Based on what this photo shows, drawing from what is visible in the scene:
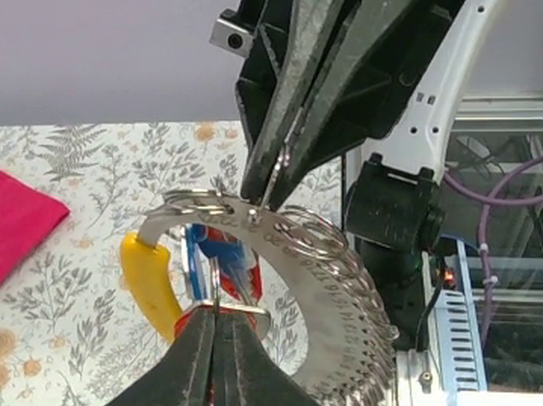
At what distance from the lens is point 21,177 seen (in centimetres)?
79.8

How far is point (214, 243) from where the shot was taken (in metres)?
0.17

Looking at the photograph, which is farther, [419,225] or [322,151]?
[419,225]

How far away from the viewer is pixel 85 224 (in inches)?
28.67

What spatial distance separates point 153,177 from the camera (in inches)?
30.69

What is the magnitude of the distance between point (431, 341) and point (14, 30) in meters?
0.69

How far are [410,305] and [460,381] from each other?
0.09 meters

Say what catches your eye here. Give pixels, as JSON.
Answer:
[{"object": "yellow tag", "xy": [142, 284]}, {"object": "keyring", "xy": [321, 275]}, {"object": "red tag", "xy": [185, 326]}]

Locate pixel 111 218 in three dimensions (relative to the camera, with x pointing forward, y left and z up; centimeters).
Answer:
(73.2, 20.3, -1.9)

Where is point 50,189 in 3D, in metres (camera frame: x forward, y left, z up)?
(0.776, 0.298, 0.018)

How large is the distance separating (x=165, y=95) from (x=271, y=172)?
0.76 m

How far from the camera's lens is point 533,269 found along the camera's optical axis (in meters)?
0.64

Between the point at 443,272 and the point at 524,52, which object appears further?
the point at 524,52

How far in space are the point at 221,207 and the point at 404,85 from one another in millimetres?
96

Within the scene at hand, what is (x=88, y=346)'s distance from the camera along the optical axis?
60.3 centimetres

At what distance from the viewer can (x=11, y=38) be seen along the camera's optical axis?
0.83m

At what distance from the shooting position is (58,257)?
0.69m

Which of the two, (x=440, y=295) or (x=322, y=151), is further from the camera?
(x=440, y=295)
